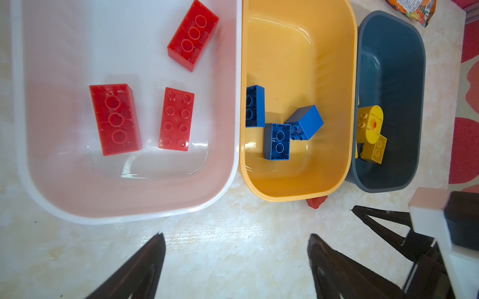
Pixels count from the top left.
The yellow tub at pixel x=300, y=35 is the target. Does the chunky red plastic brick at pixel x=113, y=104 need to go farther from the camera or closer to it to reach it? Answer with one word.
Answer: Farther
Which direction, right or left, would a robot push the yellow tub at pixel x=300, y=35 to get it to the white tub at pixel x=82, y=42?
Answer: Left
Is the blue brick at pixel x=277, y=131 too wide for fingers limited to a 20mm opening? True or false?
Answer: True
